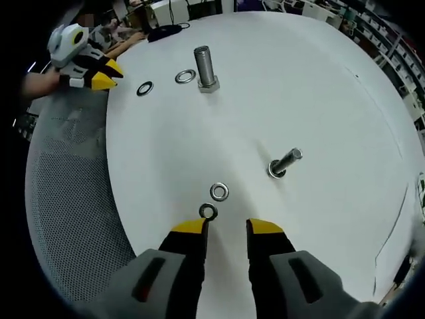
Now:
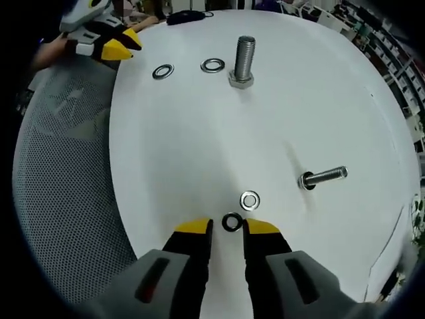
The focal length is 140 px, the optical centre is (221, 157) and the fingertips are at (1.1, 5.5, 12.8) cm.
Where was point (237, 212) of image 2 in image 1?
[210, 203]
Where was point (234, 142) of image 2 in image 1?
[203, 142]
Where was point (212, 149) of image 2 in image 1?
[185, 150]
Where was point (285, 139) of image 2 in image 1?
[251, 133]
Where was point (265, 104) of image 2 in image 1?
[231, 103]
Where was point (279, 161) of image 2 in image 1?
[246, 154]
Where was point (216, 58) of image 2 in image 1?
[189, 69]
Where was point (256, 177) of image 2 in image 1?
[224, 170]
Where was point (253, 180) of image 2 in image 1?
[221, 173]
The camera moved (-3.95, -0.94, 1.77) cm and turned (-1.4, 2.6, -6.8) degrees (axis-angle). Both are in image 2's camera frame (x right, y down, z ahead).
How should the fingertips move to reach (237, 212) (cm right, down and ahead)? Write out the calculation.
In image 1: (210, 203)
Lens distortion: small
Without the rotation = (210, 203) rotated by (1.4, -2.6, 6.8) degrees = (199, 197)
Disparity in x = 199 − 237 = -38 px
Pixels from centre = 199 − 221 = -22 px
Depth = (focal length × move right − pixels from centre × move ahead) ÷ disparity = (140 × (-3.95) − (-22) × 1.77) ÷ (-38) = (-553 − (-38.94)) ÷ (-38) = -514.06 ÷ (-38) = 13.5 cm
Right of the camera ≈ 1.7 cm
Down from the camera ≈ 5.6 cm
From the fingertips = (right, down, depth) − fingertips = (1.7, 5.6, 13.5) − (1.1, 5.5, 12.8) = (0.6, 0.1, 0.7) cm
If I closed now, would that point be between the fingertips? maybe
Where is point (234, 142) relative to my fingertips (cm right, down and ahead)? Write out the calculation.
In image 1: (203, 142)
Lens distortion: small
Without the rotation = (203, 142) rotated by (1.4, -2.6, 6.8) degrees = (199, 136)
Disparity in x = 199 − 234 = -35 px
Pixels from centre = 199 − 221 = -22 px
Depth = (focal length × move right − pixels from centre × move ahead) ÷ disparity = (140 × (-3.95) − (-22) × 1.77) ÷ (-35) = (-553 − (-38.94)) ÷ (-35) = -514.06 ÷ (-35) = 14.7 cm
Right of the camera = (x − centre x) × depth ÷ focal length = (234 − 221) × 14.7 ÷ 140 = 1.4 cm
Down from the camera = (y − centre y) × depth ÷ focal length = (142 − 157) × 14.7 ÷ 140 = -1.6 cm
From the fingertips = (right, down, depth) − fingertips = (1.4, -1.6, 14.7) − (1.1, 5.5, 12.8) = (0.3, -7.1, 1.9) cm
If I closed now, would that point be between the fingertips? no
